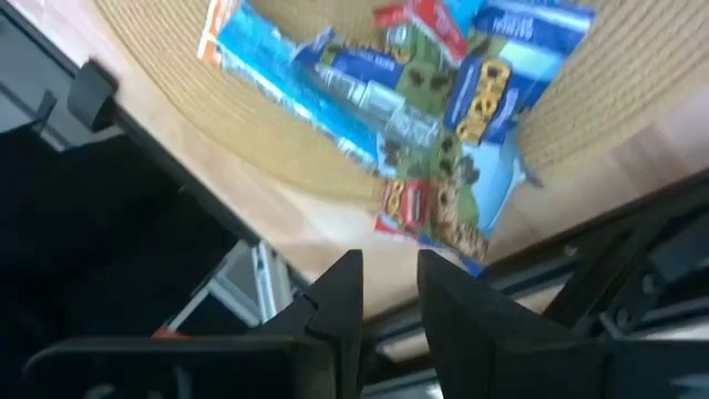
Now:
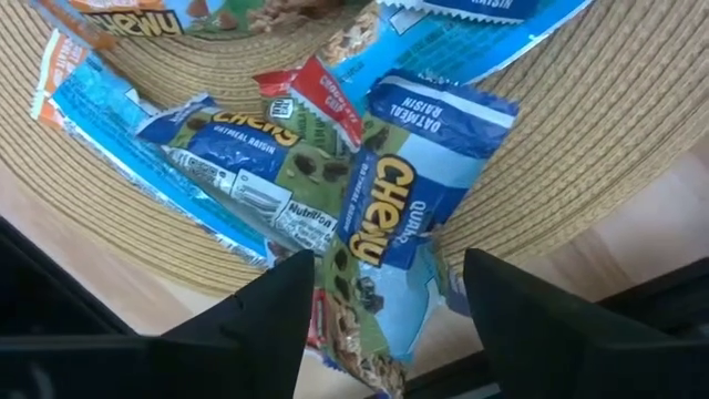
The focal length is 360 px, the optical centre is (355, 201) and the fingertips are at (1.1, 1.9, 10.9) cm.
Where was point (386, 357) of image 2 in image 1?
[474, 225]
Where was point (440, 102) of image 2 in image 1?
[533, 14]
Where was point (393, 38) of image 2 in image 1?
out of view
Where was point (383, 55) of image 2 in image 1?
out of view
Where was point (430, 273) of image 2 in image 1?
[515, 154]
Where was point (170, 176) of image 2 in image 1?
[307, 94]
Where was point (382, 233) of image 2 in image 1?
[483, 118]
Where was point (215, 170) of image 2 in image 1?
[350, 84]
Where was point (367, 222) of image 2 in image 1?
[472, 110]
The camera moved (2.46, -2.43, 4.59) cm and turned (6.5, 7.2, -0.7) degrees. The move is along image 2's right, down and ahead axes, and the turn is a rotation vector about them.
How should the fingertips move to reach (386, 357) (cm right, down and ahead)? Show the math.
In image 1: (474, 225)
Lens distortion: small
With the camera's turn undone = (474, 225) rotated by (-6.5, -7.2, 0.7) degrees = (426, 266)
Shift in y = 266 - 357 = -91 px
Pixels from centre = 266 - 201 = 65 px
Depth = (focal length × move down - pixels from centre × move ahead) / shift = (360 × (-2.43) - 65 × 4.59) / (-91) = (-874.8 - 298.35) / (-91) = -1173.15 / (-91) = 12.9 cm
Right of the camera = (x - centre x) × depth / focal length = (386 - 355) × 12.9 / 360 = 1.1 cm
Down from the camera = (y - centre y) × depth / focal length = (357 - 201) × 12.9 / 360 = 5.6 cm
Offset = (right, down, depth) - fingertips = (1.1, 5.6, 12.9) - (1.1, 1.9, 10.9) = (0.0, 3.7, 2.0) cm
Between the fingers? no
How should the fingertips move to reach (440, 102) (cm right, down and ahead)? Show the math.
In image 1: (533, 14)
Lens distortion: small
With the camera's turn undone = (533, 14) rotated by (-6.5, -7.2, 0.7) degrees = (475, 73)
Shift in x = 475 - 440 = 35 px
Pixels from centre = 475 - 355 = 120 px
Depth = (focal length × move right - pixels from centre × move ahead) / shift = (360 × 2.46 - 120 × 4.59) / 35 = (885.6 - 550.8) / 35 = 334.8 / 35 = 9.6 cm
Right of the camera = (x - centre x) × depth / focal length = (440 - 355) × 9.6 / 360 = 2.3 cm
Down from the camera = (y - centre y) × depth / focal length = (102 - 201) × 9.6 / 360 = -2.6 cm
Offset = (right, down, depth) - fingertips = (2.3, -2.6, 9.6) - (1.1, 1.9, 10.9) = (1.2, -4.5, -1.3) cm
Between the fingers? no
